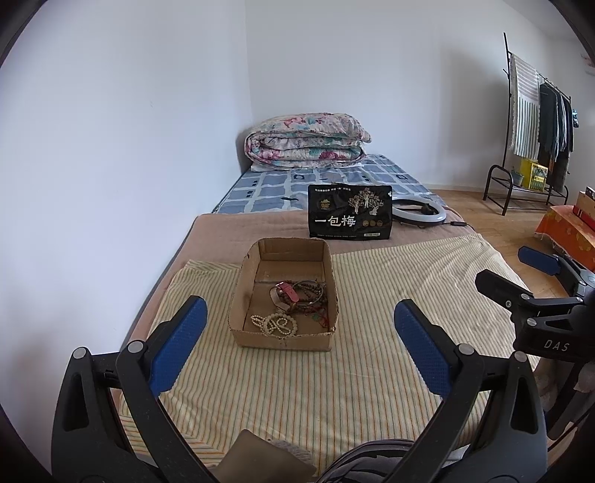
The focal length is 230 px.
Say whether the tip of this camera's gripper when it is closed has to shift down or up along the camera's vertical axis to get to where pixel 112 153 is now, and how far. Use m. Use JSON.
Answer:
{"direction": "up", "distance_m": 0.203}

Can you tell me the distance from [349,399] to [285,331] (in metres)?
0.17

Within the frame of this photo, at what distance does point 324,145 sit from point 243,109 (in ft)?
1.98

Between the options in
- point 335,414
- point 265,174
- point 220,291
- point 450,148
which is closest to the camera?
point 335,414

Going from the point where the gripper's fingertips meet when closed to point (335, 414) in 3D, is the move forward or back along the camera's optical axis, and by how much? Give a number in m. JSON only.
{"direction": "forward", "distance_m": 0.118}

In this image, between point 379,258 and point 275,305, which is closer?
point 275,305

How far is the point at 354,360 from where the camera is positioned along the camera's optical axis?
326 mm

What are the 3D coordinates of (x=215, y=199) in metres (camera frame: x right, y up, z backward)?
(-0.358, 0.152, -0.942)

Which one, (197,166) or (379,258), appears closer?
(379,258)

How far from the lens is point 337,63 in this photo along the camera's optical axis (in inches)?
53.38

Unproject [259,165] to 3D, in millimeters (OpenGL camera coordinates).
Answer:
(-232, 410, -1305)

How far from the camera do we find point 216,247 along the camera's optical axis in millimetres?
623

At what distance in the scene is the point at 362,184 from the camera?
1.08m

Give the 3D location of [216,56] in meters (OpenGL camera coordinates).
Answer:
(-0.388, 0.850, -0.795)

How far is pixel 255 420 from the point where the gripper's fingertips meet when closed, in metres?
0.26

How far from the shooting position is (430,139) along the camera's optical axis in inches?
64.15

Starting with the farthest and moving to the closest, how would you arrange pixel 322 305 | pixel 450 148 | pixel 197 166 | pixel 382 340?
pixel 450 148 → pixel 197 166 → pixel 322 305 → pixel 382 340

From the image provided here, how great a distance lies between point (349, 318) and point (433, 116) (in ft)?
6.33

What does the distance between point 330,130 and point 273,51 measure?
885 millimetres

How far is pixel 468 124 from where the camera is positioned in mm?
1502

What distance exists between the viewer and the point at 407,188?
3.366 feet

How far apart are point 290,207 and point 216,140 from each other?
0.48 metres

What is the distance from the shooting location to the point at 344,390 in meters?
0.28

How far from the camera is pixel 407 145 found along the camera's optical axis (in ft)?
5.52

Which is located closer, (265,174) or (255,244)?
(255,244)

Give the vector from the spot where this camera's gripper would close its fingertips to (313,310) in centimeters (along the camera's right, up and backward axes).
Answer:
(2.9, -10.8, -28.4)

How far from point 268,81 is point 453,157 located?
1.75m
